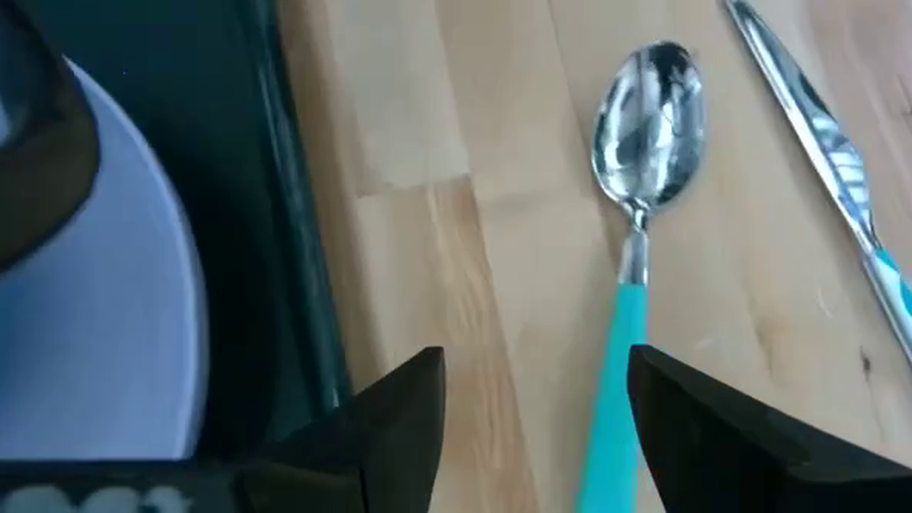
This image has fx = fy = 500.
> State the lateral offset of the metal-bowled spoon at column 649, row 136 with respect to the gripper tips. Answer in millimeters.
38 to the right
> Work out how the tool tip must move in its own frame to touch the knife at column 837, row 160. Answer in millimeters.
104 to the right / 37 up / 74 forward
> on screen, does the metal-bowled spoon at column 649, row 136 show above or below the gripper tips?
above
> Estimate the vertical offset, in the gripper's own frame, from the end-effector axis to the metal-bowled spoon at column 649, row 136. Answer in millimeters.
45 up
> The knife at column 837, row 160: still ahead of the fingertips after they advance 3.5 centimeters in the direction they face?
yes
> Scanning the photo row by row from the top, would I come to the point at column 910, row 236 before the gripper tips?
yes
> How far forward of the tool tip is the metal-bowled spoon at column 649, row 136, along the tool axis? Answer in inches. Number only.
2.7
